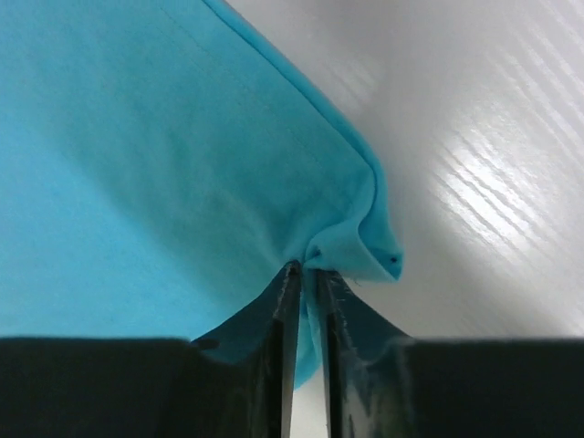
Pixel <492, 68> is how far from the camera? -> approximately 4.5 inches
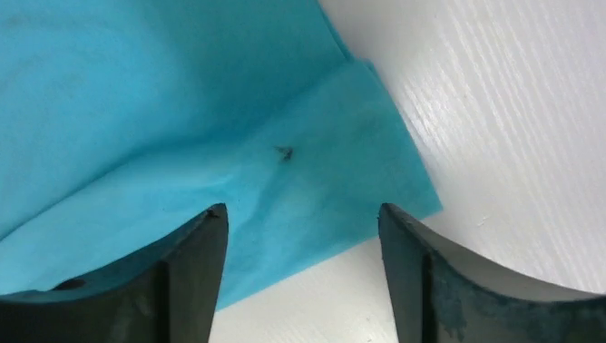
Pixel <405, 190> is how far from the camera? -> approximately 9.1 inches
